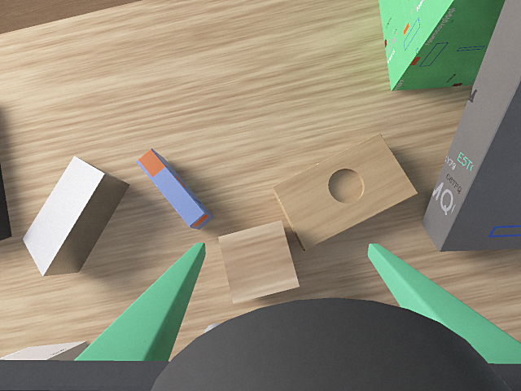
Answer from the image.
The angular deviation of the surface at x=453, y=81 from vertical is 0°.
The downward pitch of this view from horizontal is 78°.
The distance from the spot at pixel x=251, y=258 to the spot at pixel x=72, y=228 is 12.1 cm.
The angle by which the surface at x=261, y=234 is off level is 0°.
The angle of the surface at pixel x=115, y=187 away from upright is 0°.
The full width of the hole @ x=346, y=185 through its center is 2.4 cm.
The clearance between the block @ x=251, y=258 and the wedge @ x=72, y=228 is 9.1 cm.
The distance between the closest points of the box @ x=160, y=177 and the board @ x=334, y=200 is 4.8 cm.
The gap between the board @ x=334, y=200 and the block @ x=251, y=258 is 0.6 cm.
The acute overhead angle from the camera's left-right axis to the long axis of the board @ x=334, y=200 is 26°.
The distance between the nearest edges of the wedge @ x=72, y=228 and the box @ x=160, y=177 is 2.0 cm.
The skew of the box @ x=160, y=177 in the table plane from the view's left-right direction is 49°.
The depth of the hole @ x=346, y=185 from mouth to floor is 0.4 cm.
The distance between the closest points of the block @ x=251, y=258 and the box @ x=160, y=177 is 2.0 cm.
